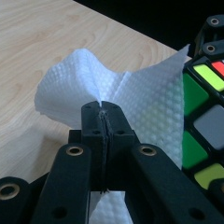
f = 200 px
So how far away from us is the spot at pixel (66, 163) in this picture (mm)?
64 mm

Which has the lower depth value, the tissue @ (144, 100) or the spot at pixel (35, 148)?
the tissue @ (144, 100)

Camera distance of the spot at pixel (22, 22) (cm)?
34.3 cm

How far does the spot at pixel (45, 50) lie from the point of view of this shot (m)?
0.310 m

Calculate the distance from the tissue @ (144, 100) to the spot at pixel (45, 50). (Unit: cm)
24.7 cm

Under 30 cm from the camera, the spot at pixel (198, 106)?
yes

